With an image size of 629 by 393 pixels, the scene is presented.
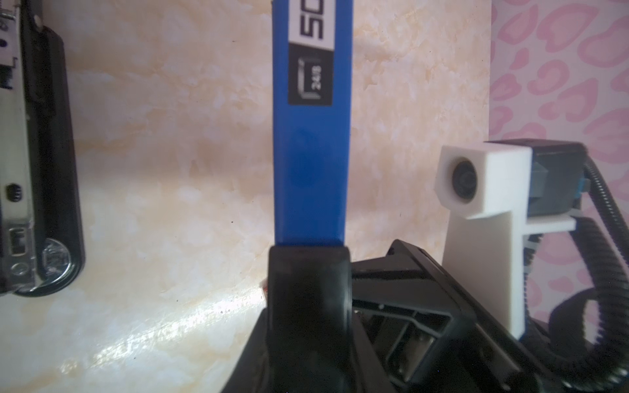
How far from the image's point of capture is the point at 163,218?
174 mm

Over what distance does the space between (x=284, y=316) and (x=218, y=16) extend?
225 mm

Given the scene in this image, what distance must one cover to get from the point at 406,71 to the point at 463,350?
33.2 centimetres

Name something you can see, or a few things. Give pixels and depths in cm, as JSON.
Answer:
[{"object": "black stapler", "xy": [51, 163], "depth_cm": 13.5}]

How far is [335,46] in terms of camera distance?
0.066 meters

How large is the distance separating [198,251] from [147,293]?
0.044 meters

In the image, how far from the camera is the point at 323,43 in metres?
0.065

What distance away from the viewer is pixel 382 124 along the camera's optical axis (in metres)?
0.303

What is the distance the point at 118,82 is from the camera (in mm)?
156

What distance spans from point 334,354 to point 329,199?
4.6cm

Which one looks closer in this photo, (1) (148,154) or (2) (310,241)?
(2) (310,241)

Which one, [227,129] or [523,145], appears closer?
[523,145]

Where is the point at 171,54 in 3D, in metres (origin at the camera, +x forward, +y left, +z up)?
(0.172, 0.105, 0.103)

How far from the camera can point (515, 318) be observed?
0.103 metres

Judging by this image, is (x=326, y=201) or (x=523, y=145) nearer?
(x=326, y=201)

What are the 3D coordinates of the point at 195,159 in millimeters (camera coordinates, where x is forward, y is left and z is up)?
(184, 93, 28)

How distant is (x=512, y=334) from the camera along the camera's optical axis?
4.04 inches

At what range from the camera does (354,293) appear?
0.363ft
